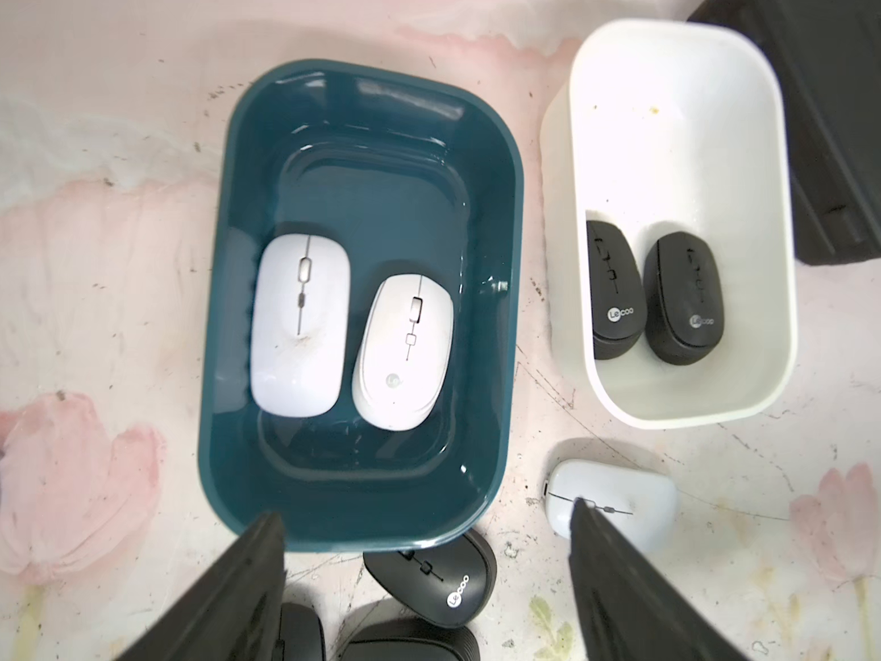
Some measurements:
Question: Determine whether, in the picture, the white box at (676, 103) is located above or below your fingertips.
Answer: Above.

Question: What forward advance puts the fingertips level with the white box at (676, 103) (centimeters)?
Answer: 29.0 cm.

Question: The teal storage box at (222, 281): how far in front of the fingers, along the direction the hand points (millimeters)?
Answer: 121 mm.

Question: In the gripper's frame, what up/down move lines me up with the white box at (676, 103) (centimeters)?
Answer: 9.3 cm up.

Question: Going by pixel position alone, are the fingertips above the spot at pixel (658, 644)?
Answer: Yes.

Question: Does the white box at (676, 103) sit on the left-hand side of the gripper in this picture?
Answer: No.

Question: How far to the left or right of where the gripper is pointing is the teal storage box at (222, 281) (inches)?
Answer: 4.2 in left.

